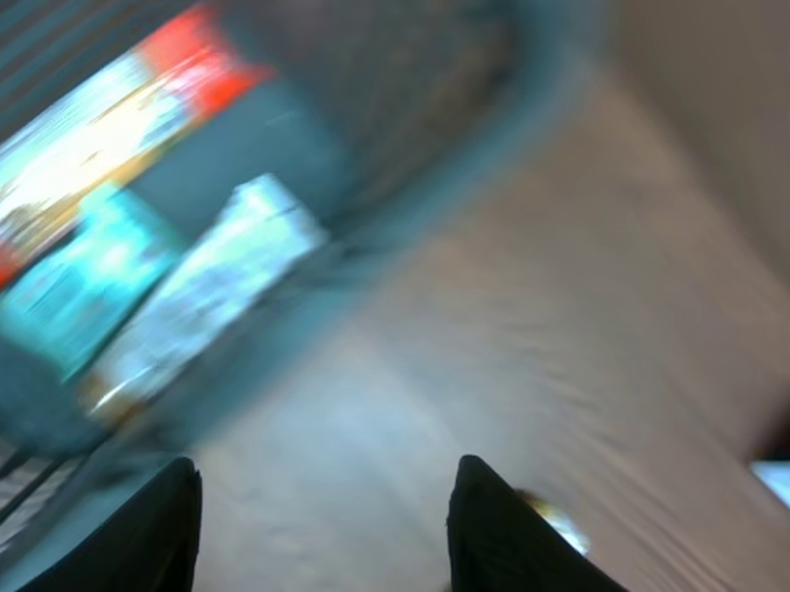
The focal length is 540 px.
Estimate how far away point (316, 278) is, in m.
0.456
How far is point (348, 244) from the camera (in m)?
0.464
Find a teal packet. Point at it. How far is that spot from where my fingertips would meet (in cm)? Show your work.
Where the fingertips would meet: pixel (311, 486), depth ≈ 9.5 cm
Teal packet: pixel (71, 301), depth ≈ 40.6 cm
Ahead = object depth − fingertip depth = 40.6 − 9.5 = 31.1 cm
Right of the fingertips ≈ -18.6 cm
Down from the fingertips ≈ -3.0 cm
Distance = √(ahead² + right² + down²) = √(31.1² + (-18.6)² + (-3.0)²) = 36.4 cm
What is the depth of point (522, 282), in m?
0.511
